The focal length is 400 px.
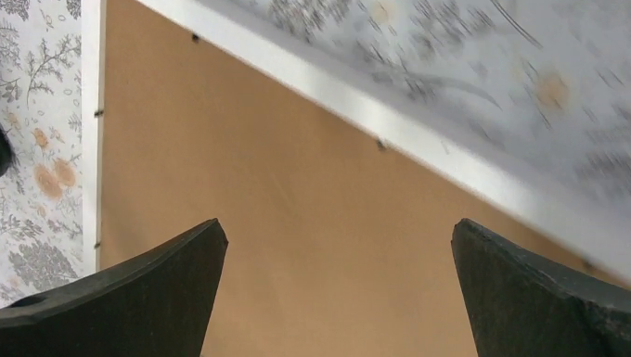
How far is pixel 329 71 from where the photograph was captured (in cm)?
21.4

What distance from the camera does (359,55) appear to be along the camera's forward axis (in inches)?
8.72

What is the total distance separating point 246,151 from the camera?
0.873 ft

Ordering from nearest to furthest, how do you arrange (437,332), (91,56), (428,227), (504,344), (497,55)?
(504,344) → (497,55) → (428,227) → (437,332) → (91,56)

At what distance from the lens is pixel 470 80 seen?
0.200 metres

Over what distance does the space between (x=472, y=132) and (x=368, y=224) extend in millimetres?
81

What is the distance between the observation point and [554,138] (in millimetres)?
192

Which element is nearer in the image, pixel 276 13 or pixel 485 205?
pixel 485 205

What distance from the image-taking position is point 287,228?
0.275 metres

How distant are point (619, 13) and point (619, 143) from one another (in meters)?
0.059

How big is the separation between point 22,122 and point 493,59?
0.432m

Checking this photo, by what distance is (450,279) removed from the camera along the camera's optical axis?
0.232m

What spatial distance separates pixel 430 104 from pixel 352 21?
61 millimetres

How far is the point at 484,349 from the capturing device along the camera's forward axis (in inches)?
4.47

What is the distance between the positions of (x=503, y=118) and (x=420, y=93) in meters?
0.045

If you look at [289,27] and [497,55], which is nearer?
[497,55]

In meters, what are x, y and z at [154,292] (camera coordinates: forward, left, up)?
(0.096, 0.038, -0.027)

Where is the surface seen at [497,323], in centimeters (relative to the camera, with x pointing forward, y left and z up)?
(10.3, -4.8, -3.9)

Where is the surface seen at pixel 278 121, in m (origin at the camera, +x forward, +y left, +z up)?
(0.245, 0.022, 0.035)

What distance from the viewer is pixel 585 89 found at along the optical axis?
178 millimetres

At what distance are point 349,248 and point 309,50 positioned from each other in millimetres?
124

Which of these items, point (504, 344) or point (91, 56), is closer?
point (504, 344)

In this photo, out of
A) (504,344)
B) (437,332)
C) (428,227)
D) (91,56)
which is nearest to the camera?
(504,344)
